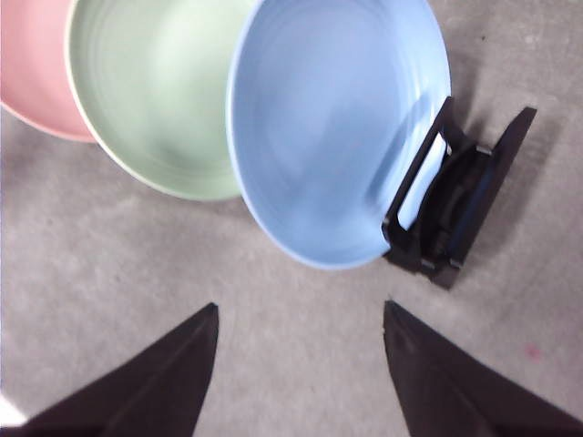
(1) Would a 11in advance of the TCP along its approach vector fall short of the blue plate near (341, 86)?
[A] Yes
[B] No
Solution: B
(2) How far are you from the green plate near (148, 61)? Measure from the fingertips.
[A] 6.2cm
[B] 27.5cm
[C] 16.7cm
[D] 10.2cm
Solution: B
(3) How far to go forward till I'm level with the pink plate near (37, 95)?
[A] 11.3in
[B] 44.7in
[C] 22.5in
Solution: A
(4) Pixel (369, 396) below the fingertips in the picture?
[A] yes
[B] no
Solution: A
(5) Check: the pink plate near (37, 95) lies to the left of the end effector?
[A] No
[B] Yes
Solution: B
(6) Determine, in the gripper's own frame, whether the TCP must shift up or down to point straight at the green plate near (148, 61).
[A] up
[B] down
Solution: A
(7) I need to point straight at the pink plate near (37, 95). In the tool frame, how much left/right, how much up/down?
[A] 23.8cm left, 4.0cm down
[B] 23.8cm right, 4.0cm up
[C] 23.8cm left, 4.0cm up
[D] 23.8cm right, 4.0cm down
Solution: C
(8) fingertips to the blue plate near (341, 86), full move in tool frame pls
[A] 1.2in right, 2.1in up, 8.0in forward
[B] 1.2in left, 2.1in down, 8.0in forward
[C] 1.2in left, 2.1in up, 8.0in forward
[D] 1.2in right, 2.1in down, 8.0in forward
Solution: A
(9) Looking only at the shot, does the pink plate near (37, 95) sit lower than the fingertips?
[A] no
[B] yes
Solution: A
